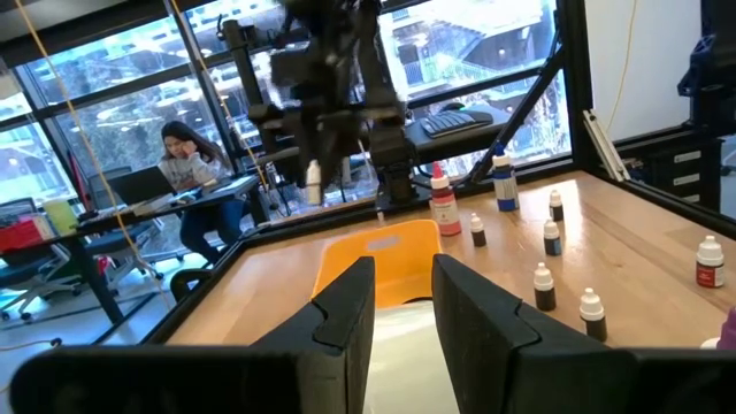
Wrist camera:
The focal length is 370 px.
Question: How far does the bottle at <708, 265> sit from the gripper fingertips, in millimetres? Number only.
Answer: 427

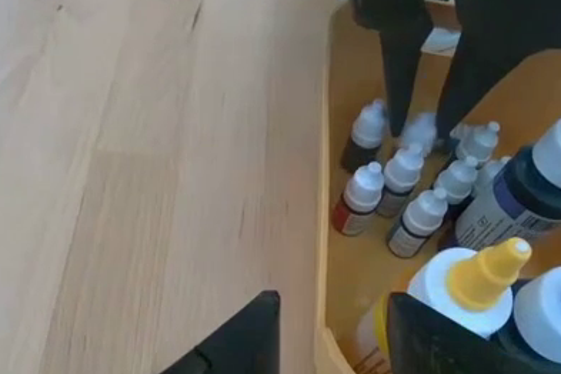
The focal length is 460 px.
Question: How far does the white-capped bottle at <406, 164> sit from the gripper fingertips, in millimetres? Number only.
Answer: 135

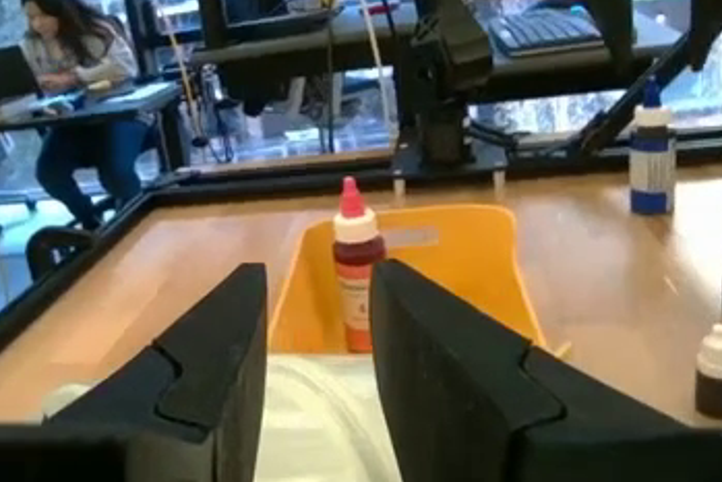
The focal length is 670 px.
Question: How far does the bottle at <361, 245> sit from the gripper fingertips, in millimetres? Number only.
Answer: 341

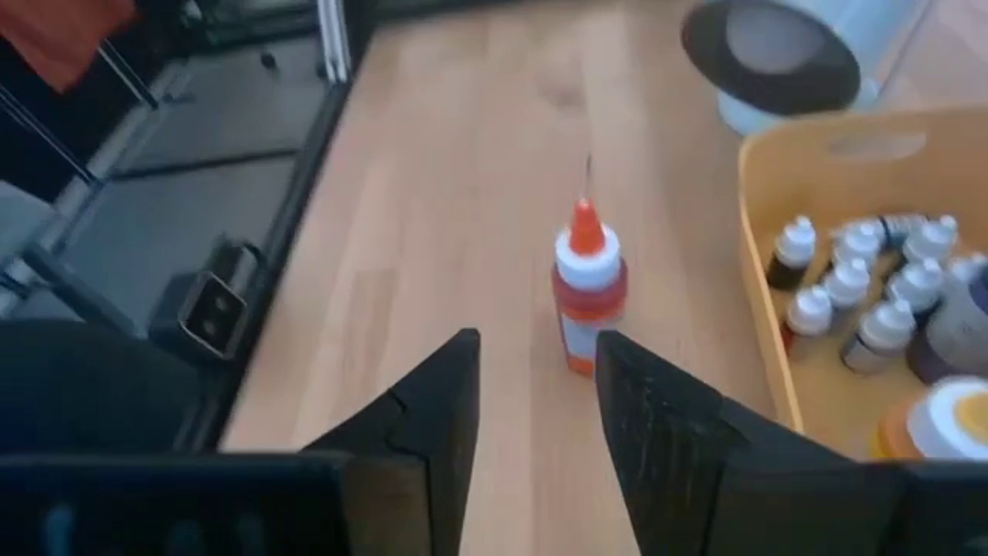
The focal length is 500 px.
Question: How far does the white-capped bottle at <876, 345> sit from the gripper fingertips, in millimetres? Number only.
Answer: 202

